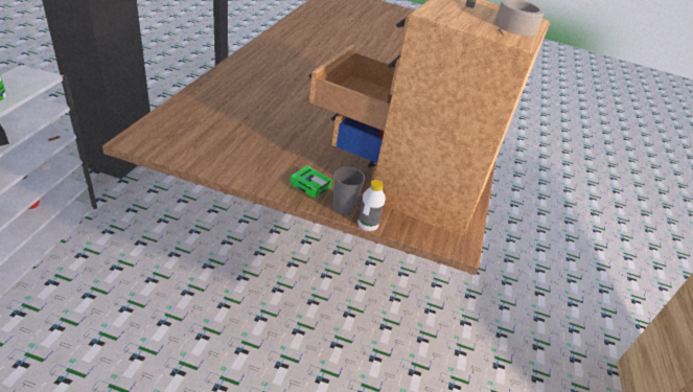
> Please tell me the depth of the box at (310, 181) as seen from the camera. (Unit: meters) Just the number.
1.4
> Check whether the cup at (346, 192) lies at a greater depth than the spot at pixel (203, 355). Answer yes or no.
no
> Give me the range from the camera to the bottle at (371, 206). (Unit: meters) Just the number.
1.3
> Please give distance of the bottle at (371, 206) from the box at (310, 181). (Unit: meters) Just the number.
0.2
